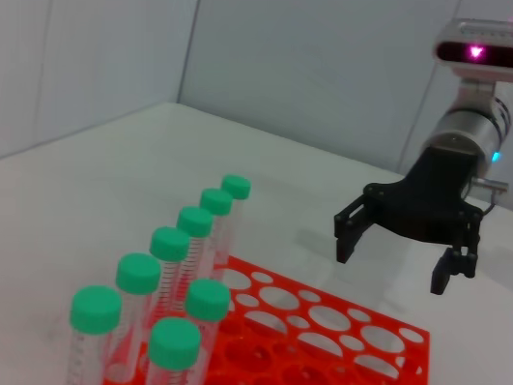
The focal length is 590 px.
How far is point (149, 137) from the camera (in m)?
0.81
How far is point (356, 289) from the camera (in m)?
0.56
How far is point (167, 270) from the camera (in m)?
0.32
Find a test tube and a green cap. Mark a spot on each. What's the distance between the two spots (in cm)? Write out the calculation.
Test tube: at (97, 304), depth ≈ 25.1 cm
Green cap: at (176, 338), depth ≈ 24.1 cm
Offset across the image ≈ 3.6 cm
Depth offset = 25.1 - 24.1 = 1.0 cm
Distance = √(offset across the image² + depth offset²) = √(3.6² + 1.0²) = 3.7 cm
